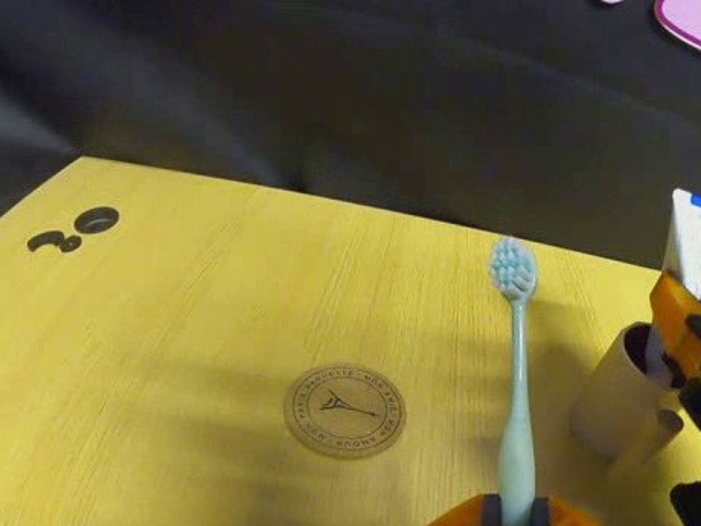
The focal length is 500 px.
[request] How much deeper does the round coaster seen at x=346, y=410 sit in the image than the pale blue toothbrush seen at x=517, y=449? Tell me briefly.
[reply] Roughly 21.5 centimetres.
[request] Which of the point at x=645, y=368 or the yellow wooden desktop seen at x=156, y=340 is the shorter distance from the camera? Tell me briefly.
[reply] The point at x=645, y=368, it seems.
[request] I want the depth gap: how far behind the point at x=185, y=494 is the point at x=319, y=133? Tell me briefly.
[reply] That's about 24.4 centimetres.
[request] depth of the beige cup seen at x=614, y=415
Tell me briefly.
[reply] It's about 28.4 centimetres away.
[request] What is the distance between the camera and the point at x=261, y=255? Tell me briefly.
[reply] The point at x=261, y=255 sits about 49.3 centimetres away.
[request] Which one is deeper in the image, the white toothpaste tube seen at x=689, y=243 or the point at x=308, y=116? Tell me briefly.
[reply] The point at x=308, y=116 is further.
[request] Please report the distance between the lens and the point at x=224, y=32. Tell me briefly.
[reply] Depth: 43.1 centimetres.
